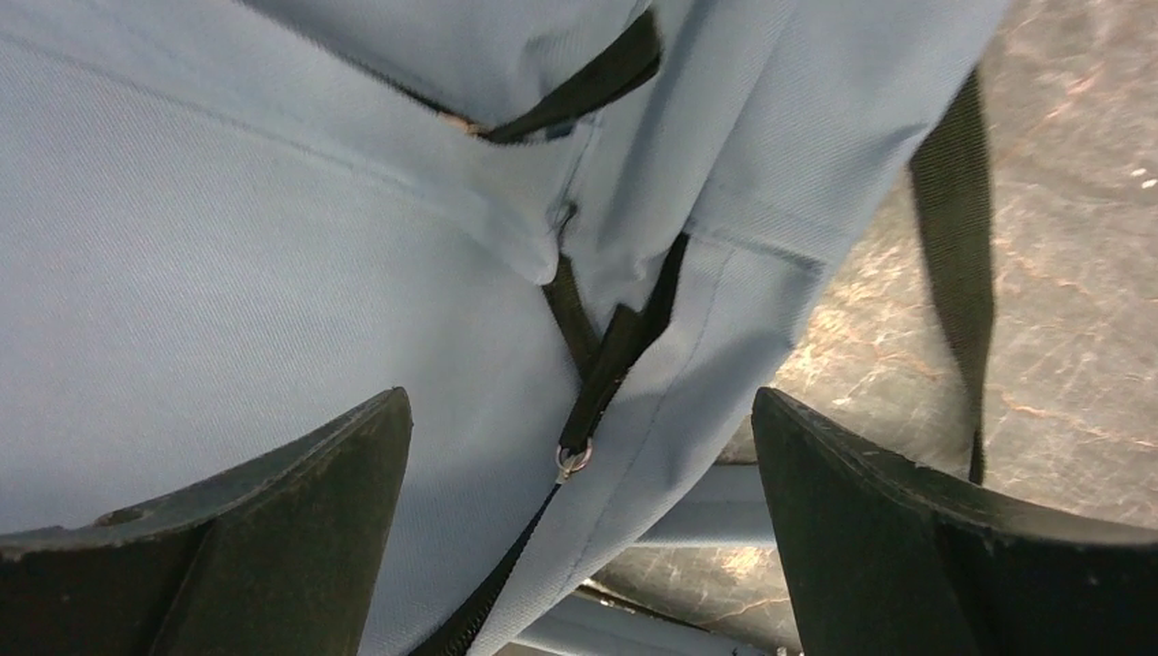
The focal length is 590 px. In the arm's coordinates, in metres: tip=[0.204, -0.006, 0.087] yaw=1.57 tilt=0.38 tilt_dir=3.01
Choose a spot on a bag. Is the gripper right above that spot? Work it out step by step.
Bag: at (291, 238)
Going straight down, the gripper lands at: (574, 322)
Offset right in the image ≈ -0.097 m
Offset up in the image ≈ 0.018 m
Image right, in the arm's axes = (cos(yaw), sin(yaw)) = (cos(1.57), sin(1.57)) = (0.001, 1.000)
Image up, in the arm's axes = (-sin(yaw), cos(yaw)) = (-1.000, 0.001)
Move = offset right × image right + offset up × image up = -0.097 × (0.001, 1.000) + 0.018 × (-1.000, 0.001) = (-0.018, -0.097) m
Goal = tip + move = (0.204, -0.006) + (-0.018, -0.097) = (0.186, -0.103) m
Length of the move = √((-0.018)² + (-0.097)²) = 0.099 m
Lined up (within 0.02 m)? 0.099 ≥ 0.02, so no
